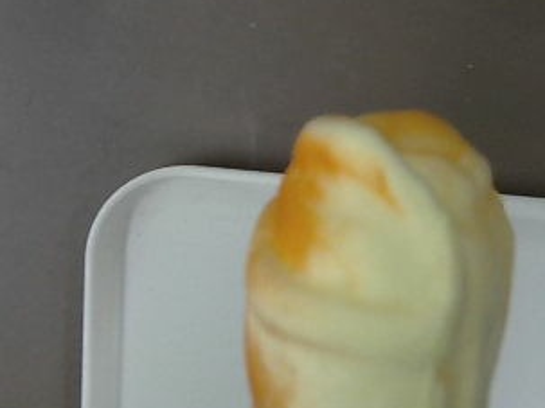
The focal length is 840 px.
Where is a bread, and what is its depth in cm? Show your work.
Pixel: (382, 241)
Edges: (244, 340), (498, 349)
Span in the image = sqrt((498 - 244)^2 + (349 - 340)^2) = 254 px
True span: about 4.8 cm
Depth = focal length * true span / span in the image = 840 * 4.8 / 254 = 15.9 cm
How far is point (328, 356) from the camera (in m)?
0.149
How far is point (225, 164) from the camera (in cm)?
28.2
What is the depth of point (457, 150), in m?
0.166
